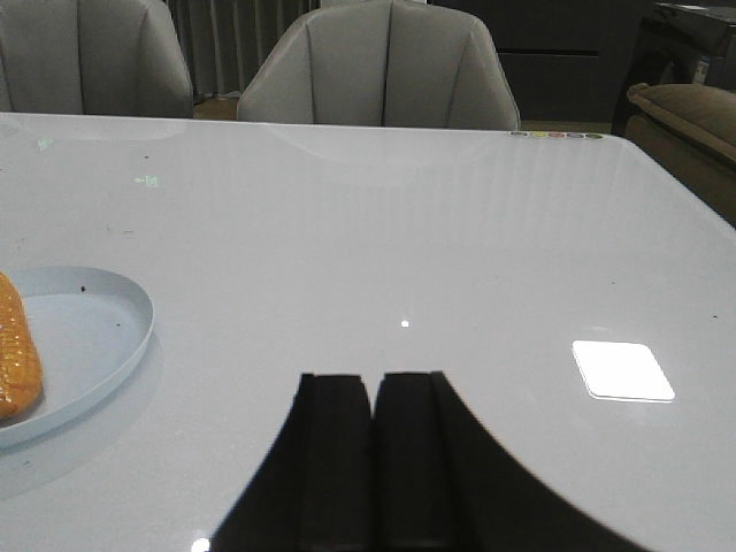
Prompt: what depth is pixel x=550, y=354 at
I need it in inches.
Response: About 15.7 inches.

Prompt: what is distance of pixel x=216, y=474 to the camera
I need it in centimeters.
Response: About 30.4 centimeters.

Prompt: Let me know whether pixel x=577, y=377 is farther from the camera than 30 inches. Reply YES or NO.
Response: NO.

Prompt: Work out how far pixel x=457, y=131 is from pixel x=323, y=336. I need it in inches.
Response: About 21.6 inches.

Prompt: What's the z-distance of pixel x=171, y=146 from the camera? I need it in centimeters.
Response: About 76.3 centimeters.

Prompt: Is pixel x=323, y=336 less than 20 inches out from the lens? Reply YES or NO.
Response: YES.

